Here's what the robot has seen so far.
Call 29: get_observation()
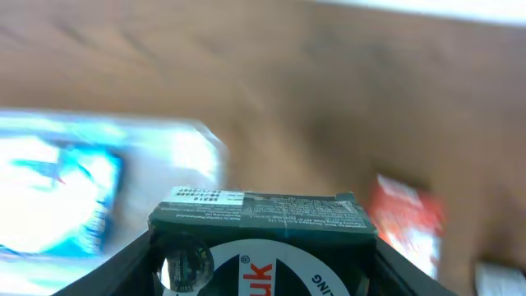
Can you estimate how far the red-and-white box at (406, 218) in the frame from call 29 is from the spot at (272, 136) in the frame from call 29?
Straight line: 16.7 centimetres.
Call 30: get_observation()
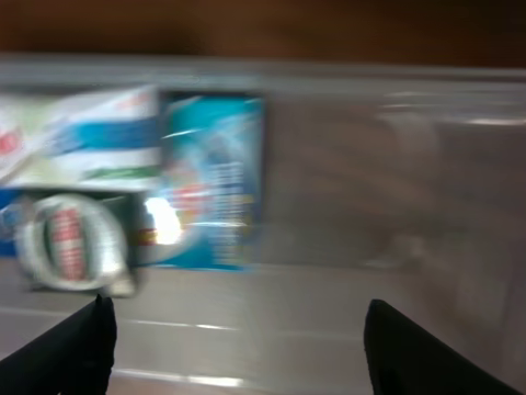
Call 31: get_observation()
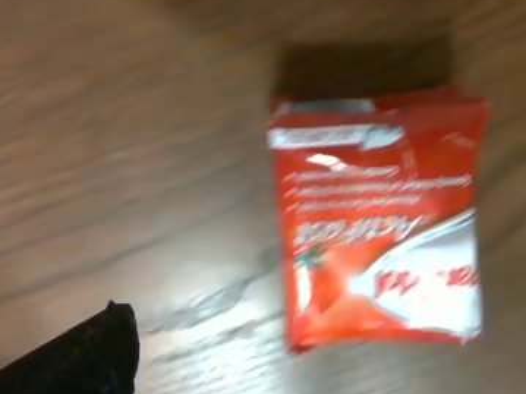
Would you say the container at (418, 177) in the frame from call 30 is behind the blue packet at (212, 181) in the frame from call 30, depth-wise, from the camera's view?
Yes.
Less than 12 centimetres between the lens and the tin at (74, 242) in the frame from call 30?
No.
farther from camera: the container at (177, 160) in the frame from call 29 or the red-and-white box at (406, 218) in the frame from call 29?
That would be the container.
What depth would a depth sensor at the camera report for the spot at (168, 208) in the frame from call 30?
Maybe 20.6 centimetres.
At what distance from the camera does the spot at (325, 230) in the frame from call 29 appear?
About 7.1 centimetres from the camera.
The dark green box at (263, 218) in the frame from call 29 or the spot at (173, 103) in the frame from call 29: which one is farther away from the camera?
The spot at (173, 103) in the frame from call 29 lies farther out.
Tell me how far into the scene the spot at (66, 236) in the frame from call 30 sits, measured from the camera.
Somewhere near 18.5 centimetres.
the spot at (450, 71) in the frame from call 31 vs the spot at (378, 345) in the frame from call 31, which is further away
The spot at (378, 345) in the frame from call 31 is further.
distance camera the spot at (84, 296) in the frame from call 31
The camera is 20.2 centimetres from the spot at (84, 296) in the frame from call 31.
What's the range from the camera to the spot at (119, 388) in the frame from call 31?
Looks like 9.5 centimetres.
